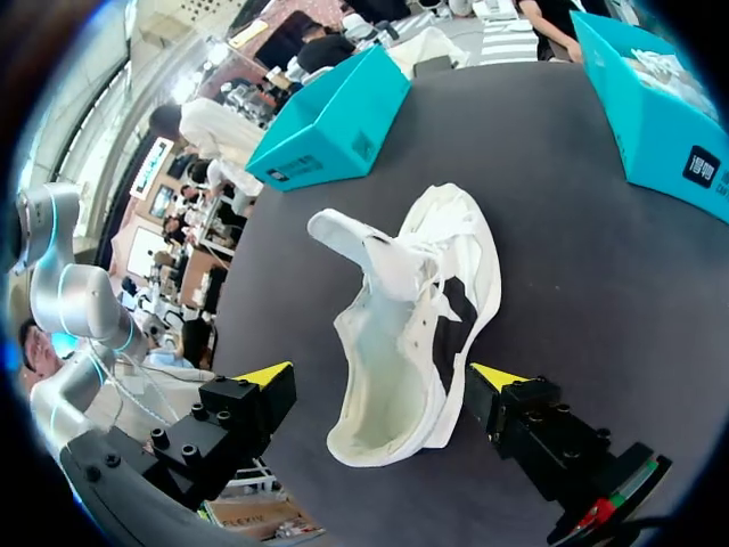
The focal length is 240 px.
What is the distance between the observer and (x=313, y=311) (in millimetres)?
388

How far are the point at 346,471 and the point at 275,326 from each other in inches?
12.18

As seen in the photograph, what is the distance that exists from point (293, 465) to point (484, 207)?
51.7 centimetres

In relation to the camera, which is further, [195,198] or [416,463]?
[195,198]

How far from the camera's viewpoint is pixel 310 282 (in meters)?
0.415

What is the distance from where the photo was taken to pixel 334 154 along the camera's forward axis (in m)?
0.365

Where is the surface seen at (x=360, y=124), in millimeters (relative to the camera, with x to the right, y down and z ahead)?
(-36, -275, 359)

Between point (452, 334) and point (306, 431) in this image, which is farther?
point (306, 431)

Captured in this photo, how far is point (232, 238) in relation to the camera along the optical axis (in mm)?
2322

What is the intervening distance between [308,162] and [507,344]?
449mm

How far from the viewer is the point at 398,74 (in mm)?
390

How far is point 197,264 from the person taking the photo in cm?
199.7

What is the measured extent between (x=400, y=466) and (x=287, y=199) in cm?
63.2

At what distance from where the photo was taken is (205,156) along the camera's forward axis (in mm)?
971

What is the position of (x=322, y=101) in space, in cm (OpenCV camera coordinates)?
(-17.5, -53.6, 56.0)

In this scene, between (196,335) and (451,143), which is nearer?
(451,143)

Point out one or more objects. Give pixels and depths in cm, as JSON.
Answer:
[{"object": "shoe", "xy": [409, 308], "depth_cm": 16.4}]

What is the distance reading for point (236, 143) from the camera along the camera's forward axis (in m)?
1.043
